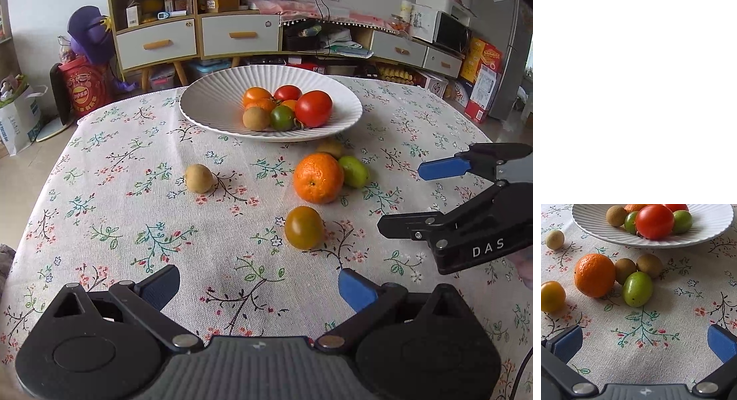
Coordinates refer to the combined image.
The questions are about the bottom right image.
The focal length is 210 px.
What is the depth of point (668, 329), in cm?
17.5
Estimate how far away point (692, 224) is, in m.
0.239
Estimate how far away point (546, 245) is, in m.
0.249
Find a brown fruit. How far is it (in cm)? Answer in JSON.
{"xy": [625, 270], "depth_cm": 20.1}
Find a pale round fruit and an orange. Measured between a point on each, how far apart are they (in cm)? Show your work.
Pale round fruit: pixel (554, 239), depth ≈ 24.4 cm
Orange: pixel (595, 279), depth ≈ 17.7 cm
Difference across the image ≈ 8.6 cm
Depth difference = 24.4 - 17.7 = 6.7 cm
Total distance = sqrt(difference across the image^2 + depth difference^2) = sqrt(8.6^2 + 6.7^2) = 10.9 cm
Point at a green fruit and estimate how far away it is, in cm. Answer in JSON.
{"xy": [637, 289], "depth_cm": 17.9}
